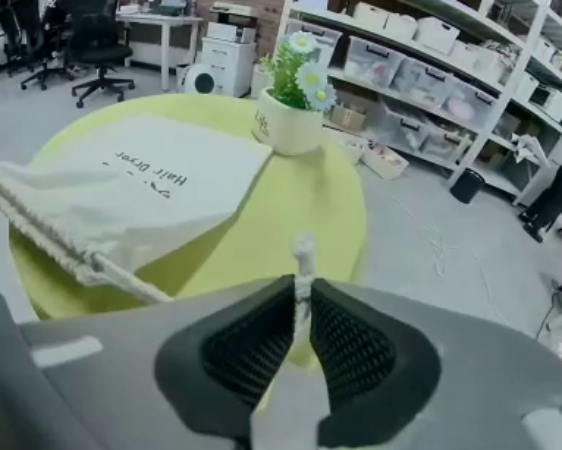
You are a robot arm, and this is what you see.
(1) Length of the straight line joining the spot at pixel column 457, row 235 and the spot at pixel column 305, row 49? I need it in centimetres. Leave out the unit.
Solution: 162.3
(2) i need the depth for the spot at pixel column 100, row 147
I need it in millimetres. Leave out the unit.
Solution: 248
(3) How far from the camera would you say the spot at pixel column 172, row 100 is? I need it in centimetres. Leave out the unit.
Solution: 39.2
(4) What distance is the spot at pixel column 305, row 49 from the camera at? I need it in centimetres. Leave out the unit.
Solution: 22.8
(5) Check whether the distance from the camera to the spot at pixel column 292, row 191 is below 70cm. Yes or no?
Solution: Yes.
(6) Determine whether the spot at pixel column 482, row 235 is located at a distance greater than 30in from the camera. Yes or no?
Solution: Yes.
